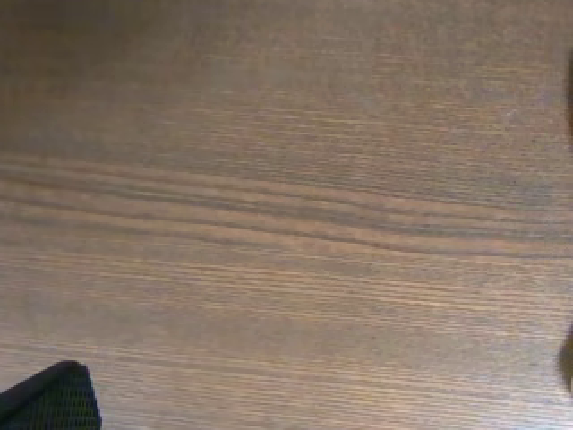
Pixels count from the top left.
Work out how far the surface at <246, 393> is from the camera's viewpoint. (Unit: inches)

12.7 in

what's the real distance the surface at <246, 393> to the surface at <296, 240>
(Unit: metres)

0.085 m

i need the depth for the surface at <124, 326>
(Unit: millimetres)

337 mm

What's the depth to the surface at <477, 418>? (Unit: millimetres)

299 mm

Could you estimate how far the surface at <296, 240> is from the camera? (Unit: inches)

12.7 in

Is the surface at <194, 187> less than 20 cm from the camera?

no

